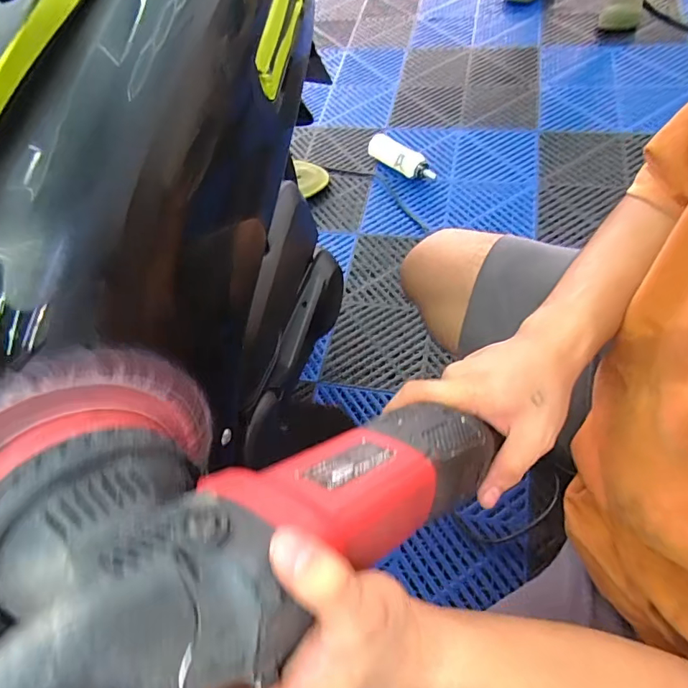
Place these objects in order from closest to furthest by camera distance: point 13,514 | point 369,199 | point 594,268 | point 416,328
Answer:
point 13,514 → point 594,268 → point 416,328 → point 369,199

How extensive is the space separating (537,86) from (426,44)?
1.439 feet

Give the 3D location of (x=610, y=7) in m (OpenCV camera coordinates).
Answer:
(0.792, -0.999, 1.419)

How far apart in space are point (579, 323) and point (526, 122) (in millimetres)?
1118

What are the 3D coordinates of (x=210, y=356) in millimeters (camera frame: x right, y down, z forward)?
(-187, 18, 673)

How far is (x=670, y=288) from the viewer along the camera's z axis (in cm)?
33.7

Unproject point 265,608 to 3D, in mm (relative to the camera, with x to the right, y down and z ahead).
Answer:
(-31, 106, 191)

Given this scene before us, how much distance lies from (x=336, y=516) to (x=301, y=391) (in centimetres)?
70.6

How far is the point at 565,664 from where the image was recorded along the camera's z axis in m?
0.260

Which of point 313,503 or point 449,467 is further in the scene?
point 449,467

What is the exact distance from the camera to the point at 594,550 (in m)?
0.404

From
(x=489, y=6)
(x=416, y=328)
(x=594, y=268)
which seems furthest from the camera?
(x=489, y=6)

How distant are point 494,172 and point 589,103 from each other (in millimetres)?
368

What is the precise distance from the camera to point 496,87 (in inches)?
54.56

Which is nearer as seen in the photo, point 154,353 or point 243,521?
point 243,521

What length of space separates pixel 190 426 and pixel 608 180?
115.9 cm

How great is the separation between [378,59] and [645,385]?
1531 millimetres

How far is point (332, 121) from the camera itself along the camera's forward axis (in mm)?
1397

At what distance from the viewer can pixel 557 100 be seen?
4.275 feet

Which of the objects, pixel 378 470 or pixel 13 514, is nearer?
pixel 13 514

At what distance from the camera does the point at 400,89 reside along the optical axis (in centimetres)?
144.3

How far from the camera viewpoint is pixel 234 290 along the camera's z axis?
2.144ft

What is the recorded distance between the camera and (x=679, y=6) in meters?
1.428
